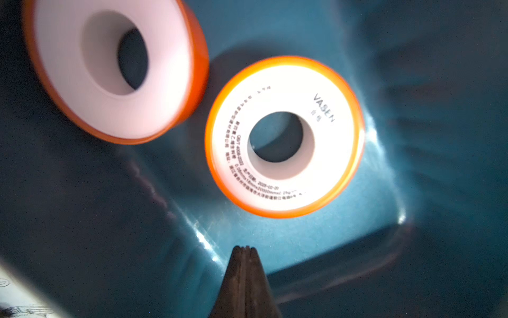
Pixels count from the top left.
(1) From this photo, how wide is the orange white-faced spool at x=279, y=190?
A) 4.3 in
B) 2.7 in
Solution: B
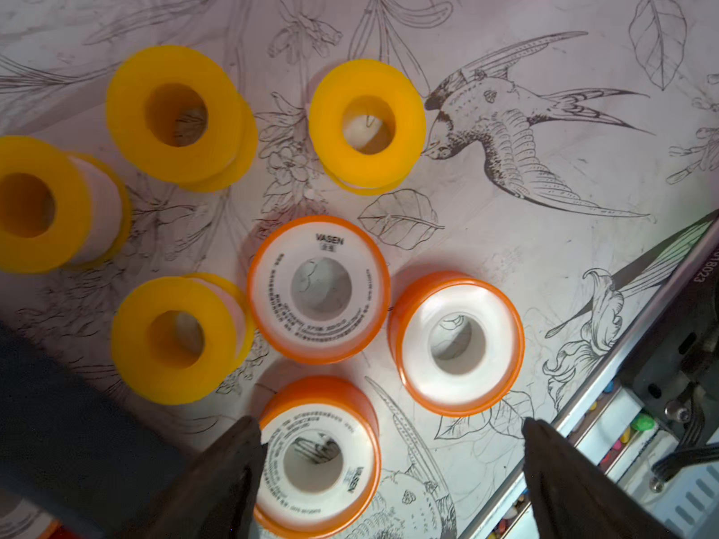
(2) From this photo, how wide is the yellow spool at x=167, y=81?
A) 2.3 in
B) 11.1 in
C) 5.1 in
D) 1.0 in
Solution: A
